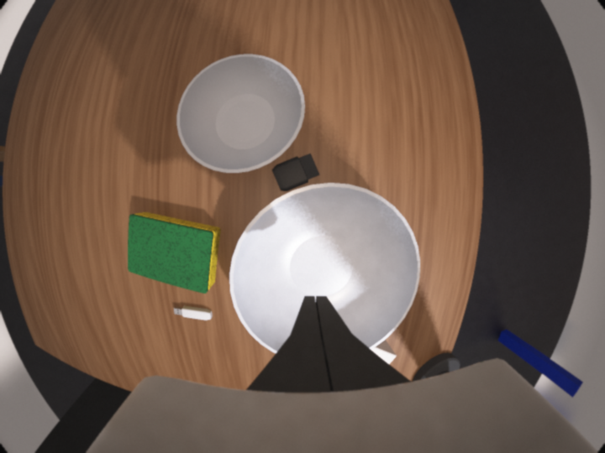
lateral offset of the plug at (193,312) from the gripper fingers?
Close to 5.4 inches left.
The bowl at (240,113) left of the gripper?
Yes
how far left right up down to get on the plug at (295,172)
That's 0.6 inches left and 3.7 inches up.
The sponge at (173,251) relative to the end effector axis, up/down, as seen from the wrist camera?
Target offset 0.7 inches up.
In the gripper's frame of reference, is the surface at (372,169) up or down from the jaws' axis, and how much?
Estimate: 4.0 inches up.
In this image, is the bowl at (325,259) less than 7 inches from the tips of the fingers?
Yes
